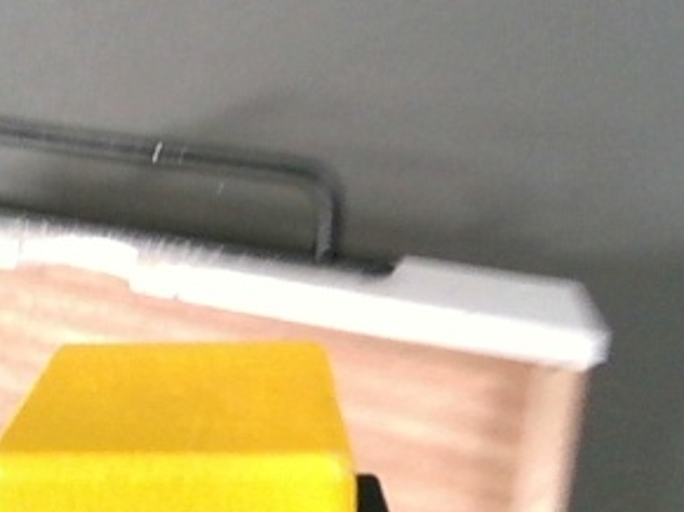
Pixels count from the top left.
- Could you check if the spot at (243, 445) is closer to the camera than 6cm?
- No
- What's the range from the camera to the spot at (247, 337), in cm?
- It's roughly 33.8cm from the lens.
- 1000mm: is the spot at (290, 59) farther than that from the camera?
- No
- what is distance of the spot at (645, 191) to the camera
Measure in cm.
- Around 42.2cm.
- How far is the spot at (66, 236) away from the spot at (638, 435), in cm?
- Best guess: 29.1cm.
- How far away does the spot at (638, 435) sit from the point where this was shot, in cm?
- Around 44.9cm.
